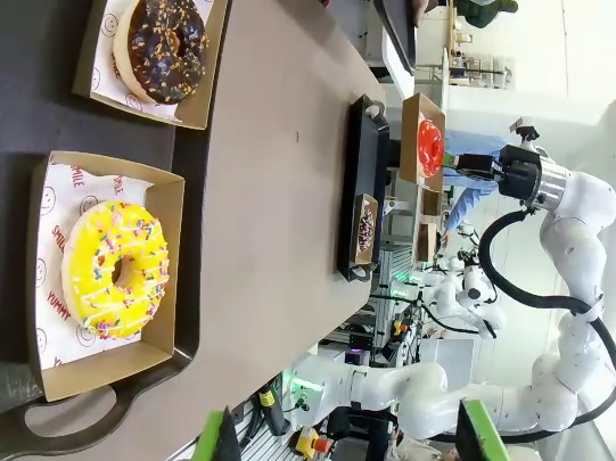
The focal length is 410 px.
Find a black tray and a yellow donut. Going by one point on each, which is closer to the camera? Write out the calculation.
Black tray: pixel (368, 130), depth ≈ 88.1 cm
Yellow donut: pixel (117, 231), depth ≈ 23.2 cm
Comparison: 23.2 < 88.1
Answer: yellow donut
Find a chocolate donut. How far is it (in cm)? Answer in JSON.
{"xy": [161, 41], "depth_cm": 22.8}
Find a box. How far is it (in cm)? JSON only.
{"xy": [70, 379], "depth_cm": 21.8}
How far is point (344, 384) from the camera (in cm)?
101.9
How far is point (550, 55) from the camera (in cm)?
354.4
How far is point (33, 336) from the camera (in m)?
0.185
